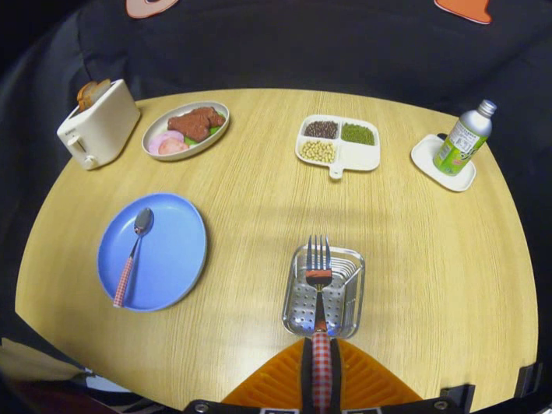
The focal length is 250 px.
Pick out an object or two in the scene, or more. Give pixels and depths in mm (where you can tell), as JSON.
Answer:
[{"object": "spoon", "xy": [133, 254], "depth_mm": 333}, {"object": "white toaster", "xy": [99, 132]}, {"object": "blue plate", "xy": [171, 258], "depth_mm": 338}, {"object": "round wooden table", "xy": [440, 258], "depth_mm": 299}, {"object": "wire cutlery holder", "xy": [300, 309]}, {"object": "fork", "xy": [320, 274], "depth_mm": 195}]

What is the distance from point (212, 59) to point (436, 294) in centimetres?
81.8

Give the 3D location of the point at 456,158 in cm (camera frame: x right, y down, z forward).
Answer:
(29.6, -10.7, 34.6)

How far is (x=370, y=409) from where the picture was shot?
5.2cm

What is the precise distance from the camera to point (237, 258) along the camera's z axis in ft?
1.09

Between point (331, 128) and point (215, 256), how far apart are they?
33.3 centimetres

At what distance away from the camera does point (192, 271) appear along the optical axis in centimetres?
32.0

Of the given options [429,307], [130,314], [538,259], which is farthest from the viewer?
[538,259]

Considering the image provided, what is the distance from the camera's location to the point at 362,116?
50.4cm

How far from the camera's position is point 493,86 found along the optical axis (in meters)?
0.42

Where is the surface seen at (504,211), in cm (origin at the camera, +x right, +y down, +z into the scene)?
(42.4, -0.8, 33.8)

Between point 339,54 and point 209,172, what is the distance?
46.6 centimetres

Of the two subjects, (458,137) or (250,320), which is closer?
(250,320)

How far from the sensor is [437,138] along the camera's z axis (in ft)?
1.44

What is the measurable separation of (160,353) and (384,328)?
295mm

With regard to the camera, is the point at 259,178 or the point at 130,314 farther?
the point at 259,178

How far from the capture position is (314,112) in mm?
519

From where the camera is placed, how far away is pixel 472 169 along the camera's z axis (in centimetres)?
38.6
